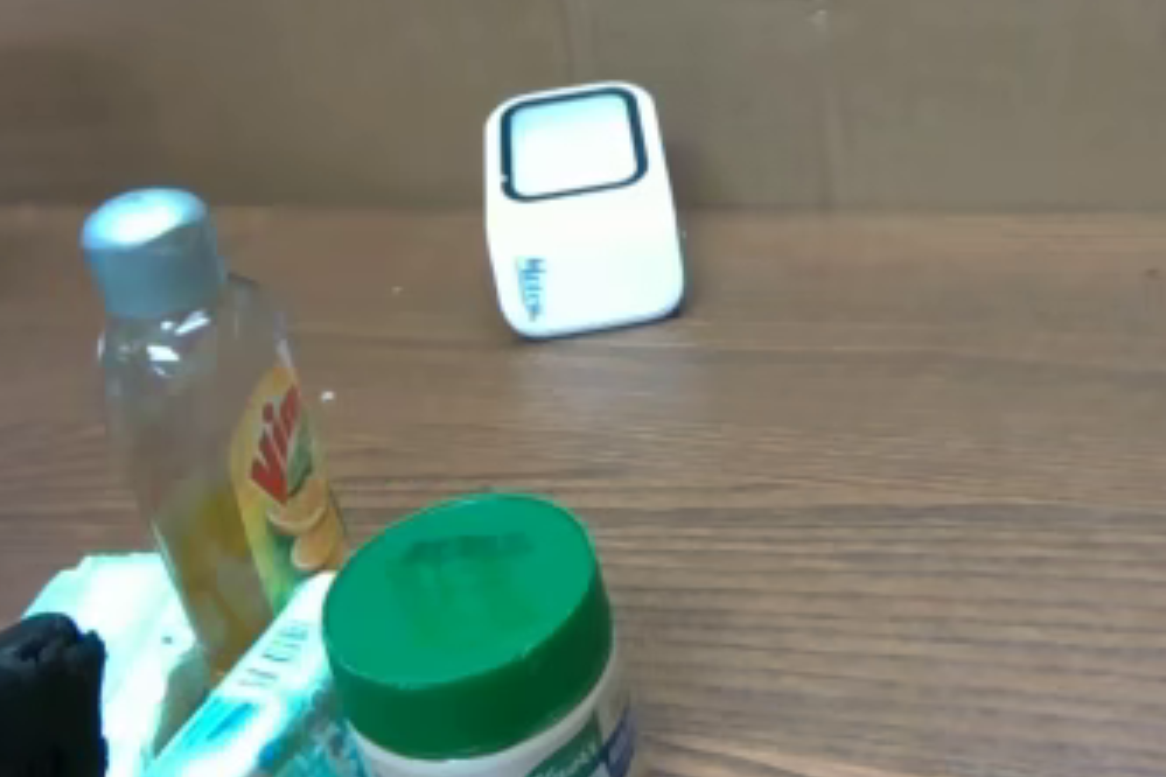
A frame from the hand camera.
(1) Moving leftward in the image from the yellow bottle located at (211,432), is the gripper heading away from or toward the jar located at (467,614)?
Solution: away from
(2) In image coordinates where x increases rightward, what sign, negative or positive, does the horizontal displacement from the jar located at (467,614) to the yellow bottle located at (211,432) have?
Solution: negative
